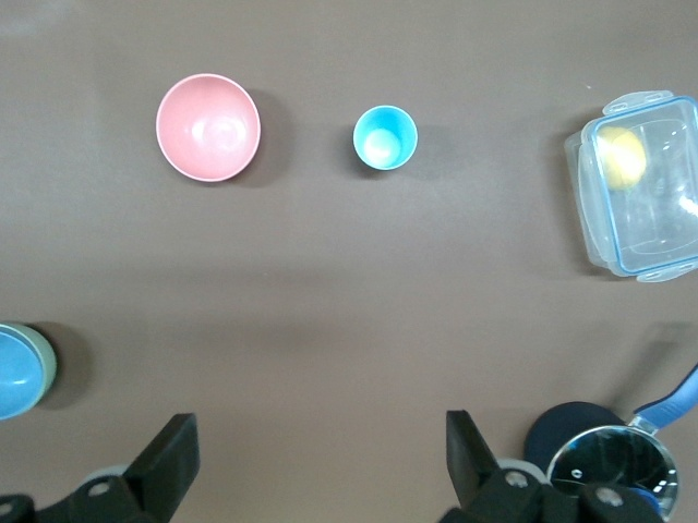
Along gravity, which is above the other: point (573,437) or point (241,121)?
point (573,437)
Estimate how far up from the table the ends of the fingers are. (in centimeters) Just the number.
44.9
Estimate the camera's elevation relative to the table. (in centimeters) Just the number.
60.5
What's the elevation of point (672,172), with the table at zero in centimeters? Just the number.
4.3
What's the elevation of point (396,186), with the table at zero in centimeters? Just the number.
0.0
